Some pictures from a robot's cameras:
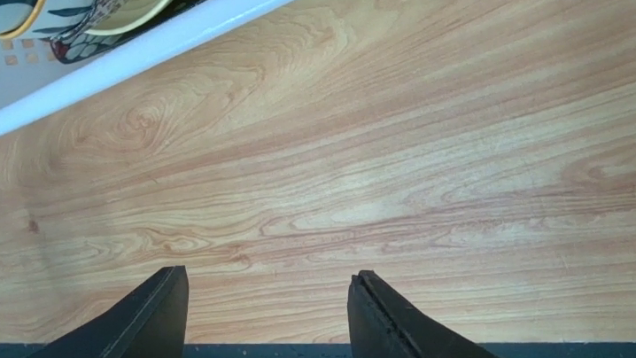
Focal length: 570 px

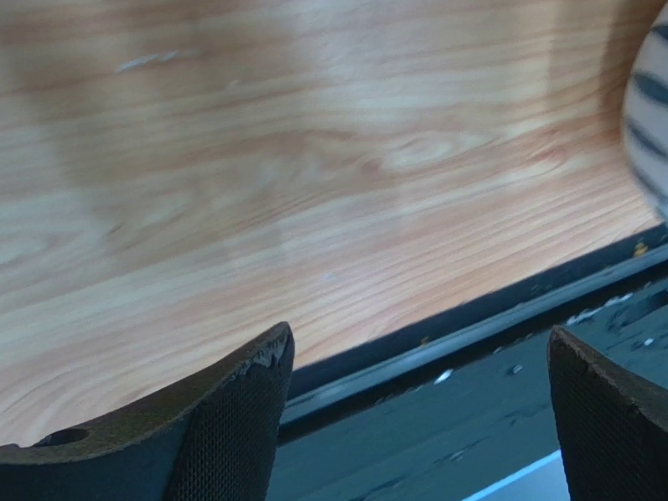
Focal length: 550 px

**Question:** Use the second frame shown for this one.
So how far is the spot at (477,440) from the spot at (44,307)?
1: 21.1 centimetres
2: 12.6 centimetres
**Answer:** 1

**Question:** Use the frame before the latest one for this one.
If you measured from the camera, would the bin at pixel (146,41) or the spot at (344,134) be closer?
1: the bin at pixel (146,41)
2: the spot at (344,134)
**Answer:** 1

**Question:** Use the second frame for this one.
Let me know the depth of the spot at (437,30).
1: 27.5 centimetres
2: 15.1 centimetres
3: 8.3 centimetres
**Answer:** 2

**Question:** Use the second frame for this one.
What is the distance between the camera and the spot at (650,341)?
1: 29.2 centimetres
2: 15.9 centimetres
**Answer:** 1

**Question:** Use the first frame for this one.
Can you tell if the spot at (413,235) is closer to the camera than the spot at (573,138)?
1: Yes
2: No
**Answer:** 2

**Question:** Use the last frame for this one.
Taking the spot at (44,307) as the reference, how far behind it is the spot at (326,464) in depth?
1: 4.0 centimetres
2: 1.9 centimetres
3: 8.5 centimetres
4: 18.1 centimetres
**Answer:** 3

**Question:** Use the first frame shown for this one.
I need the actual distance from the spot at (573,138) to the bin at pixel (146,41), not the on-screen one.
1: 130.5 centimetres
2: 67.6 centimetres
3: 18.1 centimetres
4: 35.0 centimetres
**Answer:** 3

